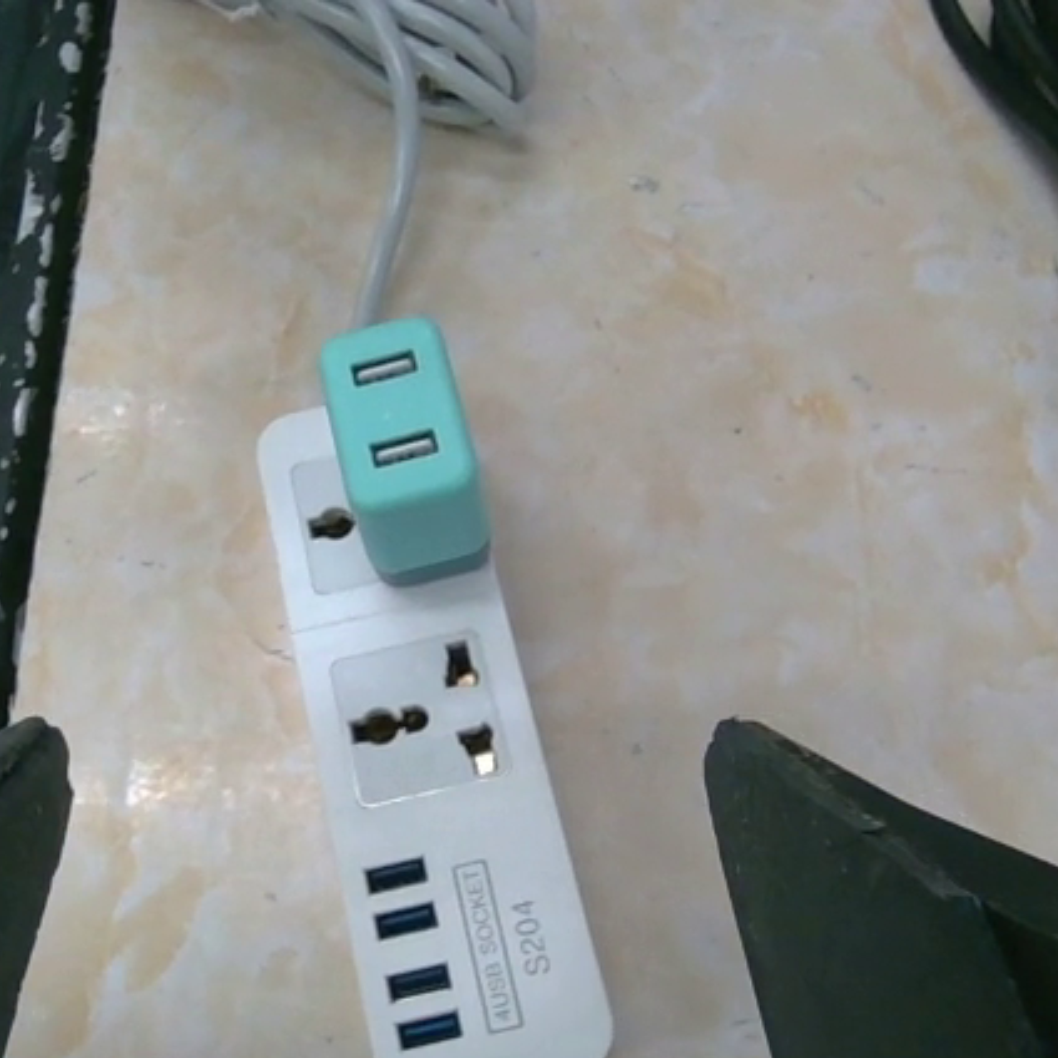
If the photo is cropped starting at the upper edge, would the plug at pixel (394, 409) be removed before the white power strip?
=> Yes.
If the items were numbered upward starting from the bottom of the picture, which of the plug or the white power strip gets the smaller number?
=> The white power strip.
